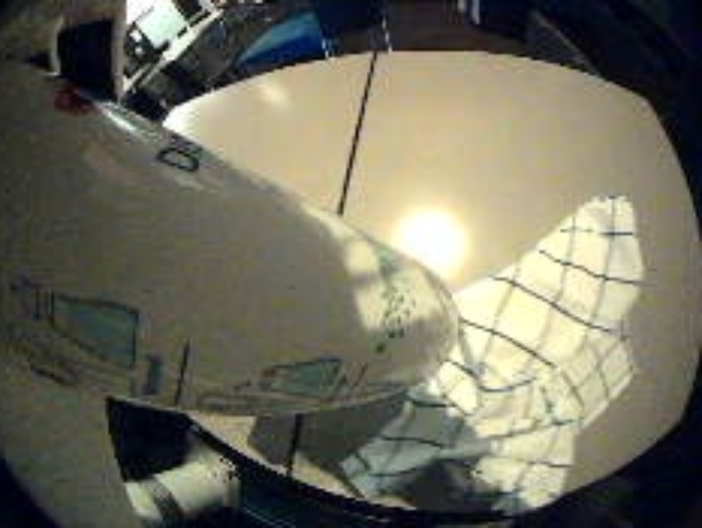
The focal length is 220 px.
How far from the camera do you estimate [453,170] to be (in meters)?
0.294

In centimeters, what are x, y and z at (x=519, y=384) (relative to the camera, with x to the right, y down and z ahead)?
(15.6, 11.8, 16.8)

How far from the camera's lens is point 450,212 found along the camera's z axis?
0.281m

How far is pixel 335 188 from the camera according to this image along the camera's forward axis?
329 mm

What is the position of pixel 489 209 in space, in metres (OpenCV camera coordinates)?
(0.187, -0.068, 0.268)

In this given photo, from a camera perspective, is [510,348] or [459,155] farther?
[459,155]

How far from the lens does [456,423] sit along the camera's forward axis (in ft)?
0.639

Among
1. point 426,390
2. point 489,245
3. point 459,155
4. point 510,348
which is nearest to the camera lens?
point 510,348

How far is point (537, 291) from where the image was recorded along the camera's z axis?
195 mm

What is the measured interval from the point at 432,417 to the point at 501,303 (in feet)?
0.438

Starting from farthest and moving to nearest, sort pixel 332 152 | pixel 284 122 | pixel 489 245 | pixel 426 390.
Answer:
pixel 284 122
pixel 332 152
pixel 489 245
pixel 426 390

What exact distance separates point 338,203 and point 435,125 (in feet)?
0.698

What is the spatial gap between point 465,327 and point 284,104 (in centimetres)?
54.7

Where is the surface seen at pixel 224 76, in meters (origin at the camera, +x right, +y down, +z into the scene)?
(-1.442, -2.046, 1.773)

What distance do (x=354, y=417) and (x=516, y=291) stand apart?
0.748 ft

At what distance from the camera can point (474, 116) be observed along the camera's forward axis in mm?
307

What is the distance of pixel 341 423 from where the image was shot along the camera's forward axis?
0.807 ft

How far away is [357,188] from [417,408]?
0.291 meters

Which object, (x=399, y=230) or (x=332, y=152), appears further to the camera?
(x=332, y=152)

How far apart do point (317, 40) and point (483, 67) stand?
1.490 m

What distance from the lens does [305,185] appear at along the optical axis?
34.6cm

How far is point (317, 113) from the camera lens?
15.23 inches

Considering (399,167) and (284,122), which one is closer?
(399,167)
